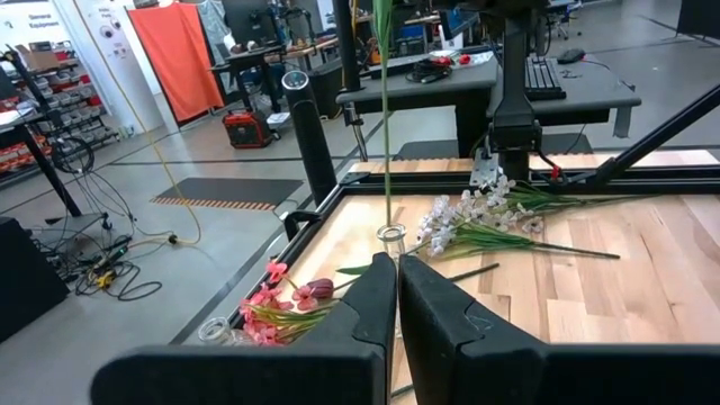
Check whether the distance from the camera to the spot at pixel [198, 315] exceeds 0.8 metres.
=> yes
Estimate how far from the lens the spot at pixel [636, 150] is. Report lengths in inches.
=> Approximately 24 inches.
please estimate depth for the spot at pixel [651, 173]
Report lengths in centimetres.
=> Roughly 66 centimetres.
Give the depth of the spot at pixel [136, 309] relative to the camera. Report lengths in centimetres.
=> 201 centimetres.
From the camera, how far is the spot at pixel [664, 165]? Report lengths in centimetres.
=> About 67 centimetres.
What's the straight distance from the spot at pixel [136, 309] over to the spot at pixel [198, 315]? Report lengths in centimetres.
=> Somewhere around 43 centimetres.
